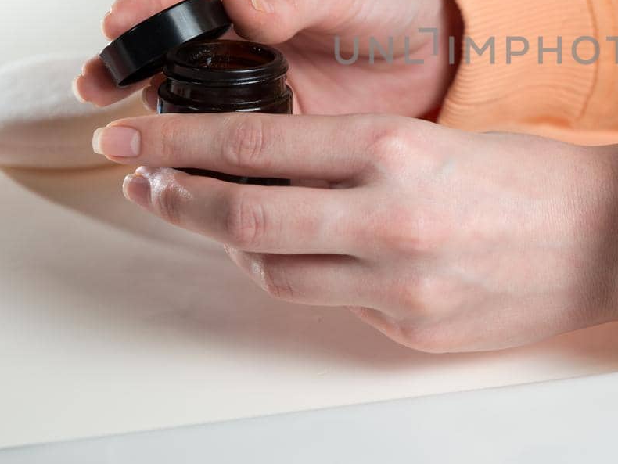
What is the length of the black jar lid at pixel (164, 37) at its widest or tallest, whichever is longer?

4.2 centimetres

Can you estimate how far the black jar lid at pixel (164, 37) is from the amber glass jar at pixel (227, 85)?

2.7 centimetres

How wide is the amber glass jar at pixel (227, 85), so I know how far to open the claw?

4.5 centimetres

